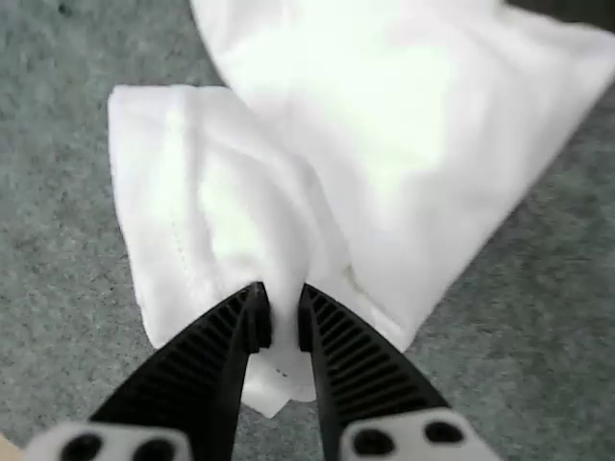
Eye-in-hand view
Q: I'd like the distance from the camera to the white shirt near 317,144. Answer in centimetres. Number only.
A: 16.0
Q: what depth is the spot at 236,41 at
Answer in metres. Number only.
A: 0.162
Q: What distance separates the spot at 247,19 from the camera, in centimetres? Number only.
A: 15.9
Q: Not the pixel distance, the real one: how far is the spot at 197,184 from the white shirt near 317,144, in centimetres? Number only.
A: 4.6
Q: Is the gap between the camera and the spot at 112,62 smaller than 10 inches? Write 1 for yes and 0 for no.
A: 1
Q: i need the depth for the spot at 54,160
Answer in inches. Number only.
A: 7.1
